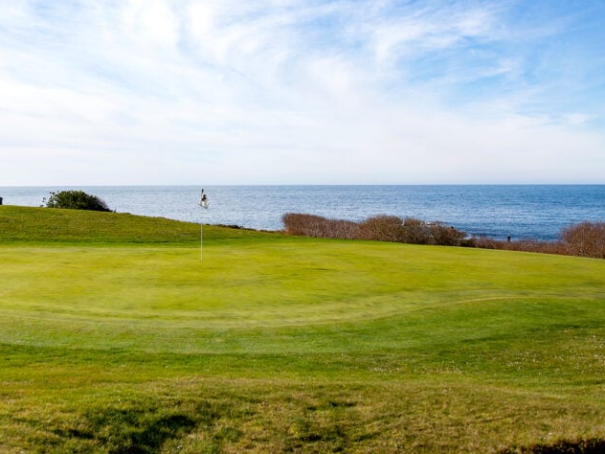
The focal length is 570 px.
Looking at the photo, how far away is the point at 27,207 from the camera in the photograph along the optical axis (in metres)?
37.6

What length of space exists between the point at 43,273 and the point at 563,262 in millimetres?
19003

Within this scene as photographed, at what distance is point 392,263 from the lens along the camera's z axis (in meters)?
21.6

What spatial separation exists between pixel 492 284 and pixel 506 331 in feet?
16.9

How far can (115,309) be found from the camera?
44.4 ft

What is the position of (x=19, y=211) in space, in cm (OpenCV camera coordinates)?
(-1853, -102, 3640)

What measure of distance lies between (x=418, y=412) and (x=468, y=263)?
14.9 metres

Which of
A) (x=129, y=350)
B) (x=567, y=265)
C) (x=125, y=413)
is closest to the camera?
(x=125, y=413)

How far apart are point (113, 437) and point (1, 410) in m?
1.45

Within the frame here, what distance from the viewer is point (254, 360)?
10740mm

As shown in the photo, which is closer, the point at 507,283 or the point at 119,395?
the point at 119,395

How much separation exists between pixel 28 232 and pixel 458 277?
23950mm

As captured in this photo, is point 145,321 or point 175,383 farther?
point 145,321

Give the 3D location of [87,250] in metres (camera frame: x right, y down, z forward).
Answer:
(-9.33, 1.02, 24.36)

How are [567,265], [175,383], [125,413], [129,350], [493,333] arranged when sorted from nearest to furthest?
[125,413], [175,383], [129,350], [493,333], [567,265]

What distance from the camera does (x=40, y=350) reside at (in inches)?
413

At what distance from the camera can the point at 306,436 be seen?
24.2 feet

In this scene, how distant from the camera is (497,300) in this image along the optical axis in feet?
52.6

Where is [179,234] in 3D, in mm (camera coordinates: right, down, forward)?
(-7271, 425, 33388)

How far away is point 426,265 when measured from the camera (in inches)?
843

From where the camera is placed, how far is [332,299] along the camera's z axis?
614 inches

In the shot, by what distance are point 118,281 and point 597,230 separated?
3932cm

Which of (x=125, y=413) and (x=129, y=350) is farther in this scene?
(x=129, y=350)
